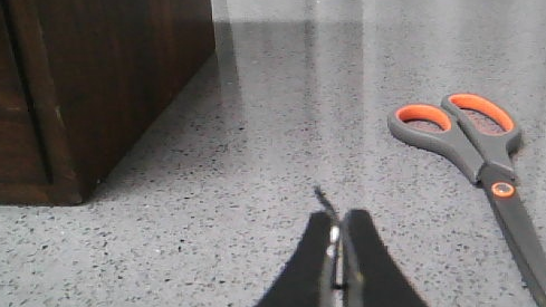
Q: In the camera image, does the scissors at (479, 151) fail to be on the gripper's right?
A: No.
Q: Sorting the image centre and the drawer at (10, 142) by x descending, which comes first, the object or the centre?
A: The centre.
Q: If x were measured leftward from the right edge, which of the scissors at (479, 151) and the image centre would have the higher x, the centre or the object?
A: The centre.
